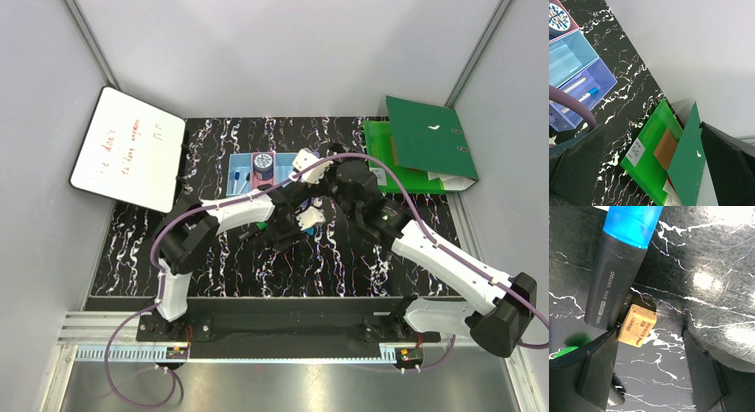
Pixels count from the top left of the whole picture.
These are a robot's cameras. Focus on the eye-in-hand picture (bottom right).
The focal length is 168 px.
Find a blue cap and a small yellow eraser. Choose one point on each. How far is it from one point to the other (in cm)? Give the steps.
Blue cap: at (633, 225), depth ≈ 8.8 cm
Small yellow eraser: at (636, 325), depth ≈ 13.0 cm
Difference in the image plane ≈ 5.6 cm
Depth difference = 13.0 - 8.8 = 4.2 cm
Straight-line distance = sqrt(difference in the image plane^2 + depth difference^2) = sqrt(5.6^2 + 4.2^2) = 7.0 cm
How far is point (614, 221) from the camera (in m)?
0.088
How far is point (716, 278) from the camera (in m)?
0.123
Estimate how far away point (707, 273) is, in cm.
12.1
